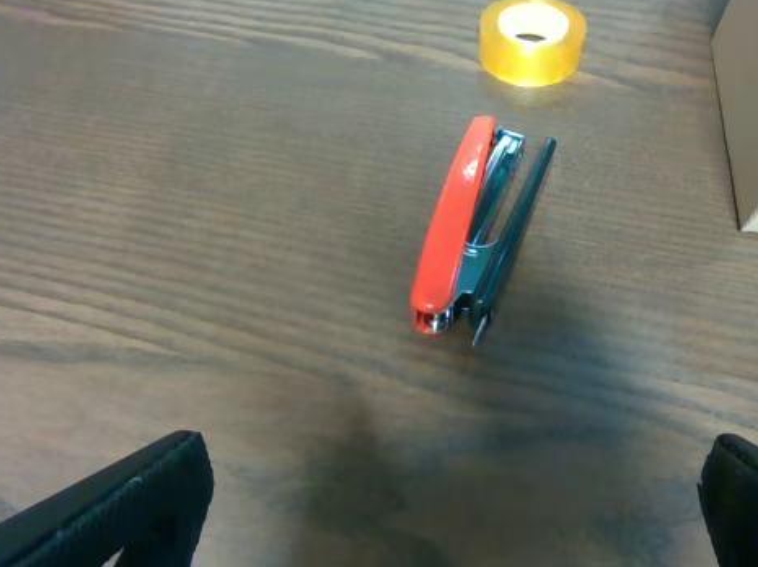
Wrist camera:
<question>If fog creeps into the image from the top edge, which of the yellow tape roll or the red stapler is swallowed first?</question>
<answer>the yellow tape roll</answer>
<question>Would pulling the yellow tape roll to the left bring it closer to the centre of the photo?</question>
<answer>yes</answer>
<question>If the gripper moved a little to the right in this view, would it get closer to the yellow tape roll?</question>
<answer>yes</answer>
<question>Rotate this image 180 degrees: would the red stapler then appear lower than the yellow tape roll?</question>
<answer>no</answer>
